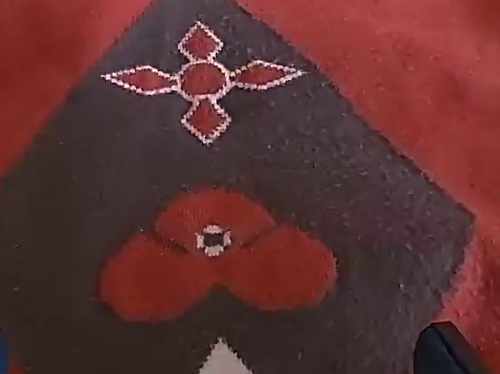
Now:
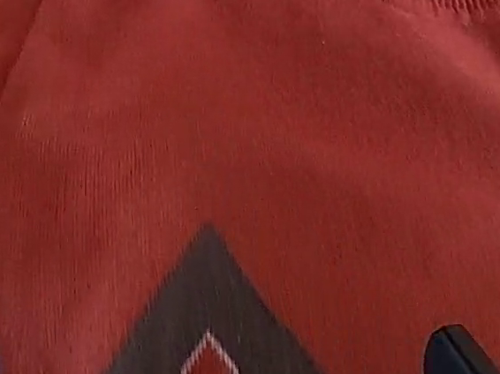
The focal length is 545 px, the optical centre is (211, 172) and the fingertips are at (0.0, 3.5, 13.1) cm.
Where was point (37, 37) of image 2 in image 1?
out of view
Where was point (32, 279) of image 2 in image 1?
[60, 4]
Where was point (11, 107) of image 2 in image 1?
out of view
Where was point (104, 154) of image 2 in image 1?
out of view
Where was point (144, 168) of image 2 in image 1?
out of view
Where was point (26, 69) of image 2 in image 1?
out of view
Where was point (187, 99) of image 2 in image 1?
out of view
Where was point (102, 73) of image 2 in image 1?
out of view
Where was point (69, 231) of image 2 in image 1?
out of view
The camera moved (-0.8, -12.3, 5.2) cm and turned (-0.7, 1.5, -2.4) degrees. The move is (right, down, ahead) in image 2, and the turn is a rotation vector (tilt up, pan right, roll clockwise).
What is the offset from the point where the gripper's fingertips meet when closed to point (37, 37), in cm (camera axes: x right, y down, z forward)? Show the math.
In image 1: out of view, so can't triangulate
Estimated depth ~ 24.2 cm
Right of the camera ~ -8.2 cm
Down from the camera ~ -6.4 cm
From the fingertips = (right, down, depth) - fingertips = (-8.2, -6.4, 24.2) - (0.0, 3.5, 13.1) = (-8.2, -9.9, 11.1) cm
Is that point where the fingertips would close? no
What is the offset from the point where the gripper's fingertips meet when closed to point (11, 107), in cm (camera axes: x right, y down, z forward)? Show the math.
In image 1: out of view, so can't triangulate
Estimated depth ~ 21.5 cm
Right of the camera ~ -8.3 cm
Down from the camera ~ -2.7 cm
From the fingertips = (right, down, depth) - fingertips = (-8.3, -2.7, 21.5) - (0.0, 3.5, 13.1) = (-8.3, -6.2, 8.4) cm
Is that point where the fingertips would close? no
